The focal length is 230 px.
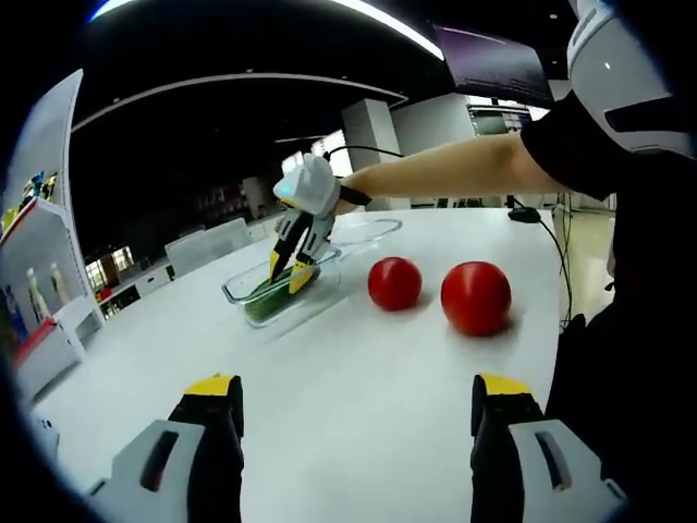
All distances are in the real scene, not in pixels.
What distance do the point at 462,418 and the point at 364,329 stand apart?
156 millimetres

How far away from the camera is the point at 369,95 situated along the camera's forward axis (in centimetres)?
358.6

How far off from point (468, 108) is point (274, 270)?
36.67 inches

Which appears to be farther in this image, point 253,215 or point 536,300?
point 253,215

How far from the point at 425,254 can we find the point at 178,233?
3.881m

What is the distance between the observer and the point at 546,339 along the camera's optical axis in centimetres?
15.7

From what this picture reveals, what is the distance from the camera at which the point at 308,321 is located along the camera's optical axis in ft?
0.996

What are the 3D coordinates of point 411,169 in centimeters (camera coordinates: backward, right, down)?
(-31.3, 8.1, -14.0)

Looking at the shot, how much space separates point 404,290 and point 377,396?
0.131 m

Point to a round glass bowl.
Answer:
(370, 230)

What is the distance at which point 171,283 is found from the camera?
788mm

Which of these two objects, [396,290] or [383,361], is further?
[396,290]

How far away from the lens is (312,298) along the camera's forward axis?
0.371 metres

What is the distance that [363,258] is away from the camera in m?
0.494

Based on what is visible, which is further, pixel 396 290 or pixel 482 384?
pixel 396 290

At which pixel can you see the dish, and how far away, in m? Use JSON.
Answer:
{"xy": [245, 289], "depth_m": 0.362}

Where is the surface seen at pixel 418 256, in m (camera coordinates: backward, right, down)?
(-0.432, 0.120, -0.016)

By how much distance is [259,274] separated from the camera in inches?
15.69

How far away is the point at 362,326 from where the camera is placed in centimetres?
26.8
